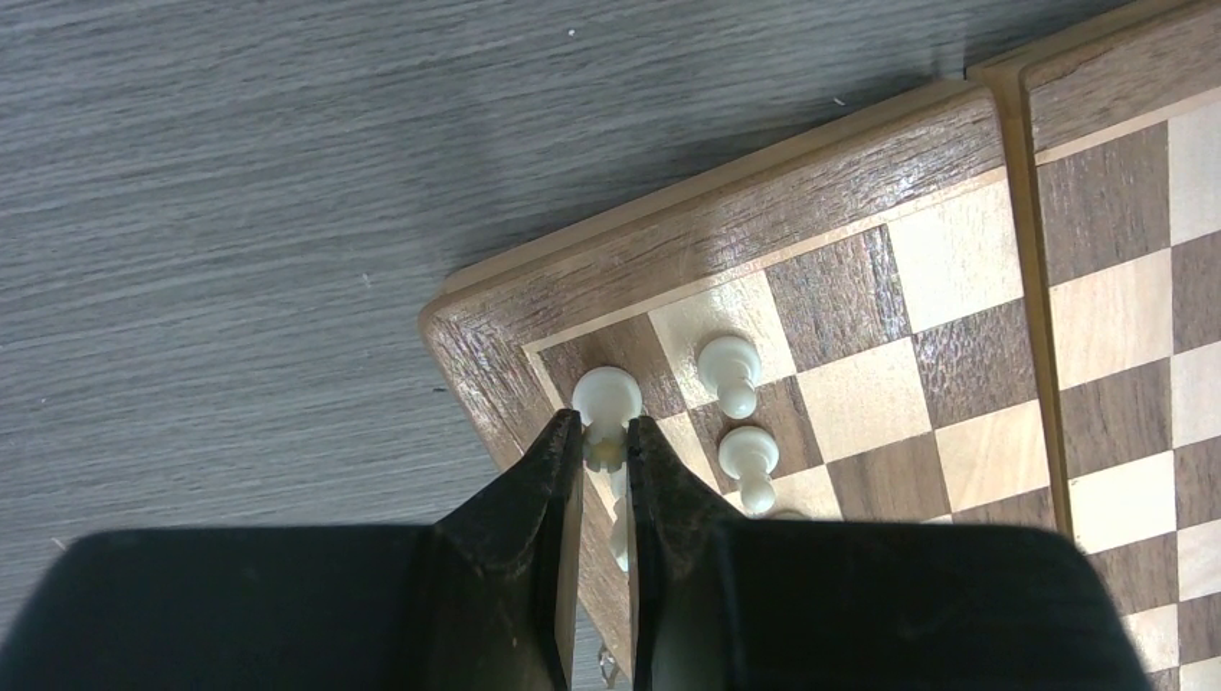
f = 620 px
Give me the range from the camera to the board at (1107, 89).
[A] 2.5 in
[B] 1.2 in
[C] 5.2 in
[C] 5.2 in
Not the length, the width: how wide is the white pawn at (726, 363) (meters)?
0.015 m
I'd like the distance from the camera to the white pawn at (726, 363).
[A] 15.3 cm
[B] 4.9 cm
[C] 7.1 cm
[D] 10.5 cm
[A] 15.3 cm
